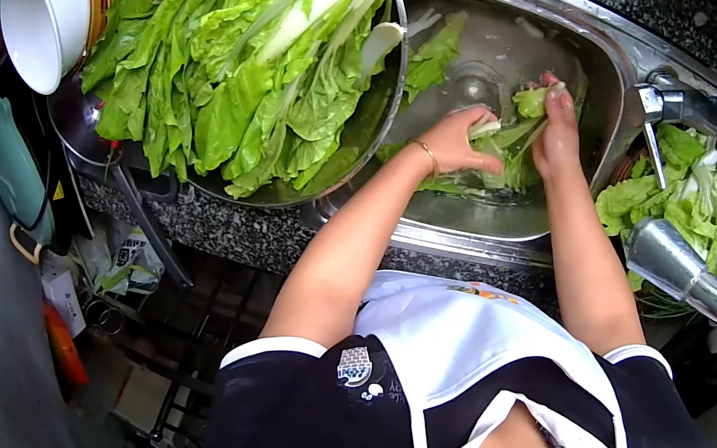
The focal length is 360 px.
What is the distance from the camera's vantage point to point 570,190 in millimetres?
371

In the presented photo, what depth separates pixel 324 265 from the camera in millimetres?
347

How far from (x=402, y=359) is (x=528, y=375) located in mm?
93

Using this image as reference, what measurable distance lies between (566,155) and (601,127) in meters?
0.094

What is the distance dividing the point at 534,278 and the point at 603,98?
28.6 cm

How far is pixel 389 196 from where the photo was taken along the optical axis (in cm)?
40.2

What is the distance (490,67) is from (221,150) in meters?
0.360

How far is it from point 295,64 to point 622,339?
389 millimetres

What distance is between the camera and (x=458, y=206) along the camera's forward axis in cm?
53.2

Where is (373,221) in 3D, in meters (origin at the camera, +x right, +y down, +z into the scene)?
(0.017, -0.003, 0.386)

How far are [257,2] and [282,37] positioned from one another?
0.037m

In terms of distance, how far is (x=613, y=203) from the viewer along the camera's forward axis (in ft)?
1.197

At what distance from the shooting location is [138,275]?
3.493 ft

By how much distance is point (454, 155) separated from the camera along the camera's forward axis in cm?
41.7

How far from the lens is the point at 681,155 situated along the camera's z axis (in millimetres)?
287

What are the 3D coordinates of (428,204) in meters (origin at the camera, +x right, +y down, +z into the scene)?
(0.107, -0.030, 0.535)

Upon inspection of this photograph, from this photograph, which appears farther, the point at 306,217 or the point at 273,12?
the point at 306,217

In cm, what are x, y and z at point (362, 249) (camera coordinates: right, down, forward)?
(0.4, 2.7, 37.5)

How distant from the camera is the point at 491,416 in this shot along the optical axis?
19.9 cm
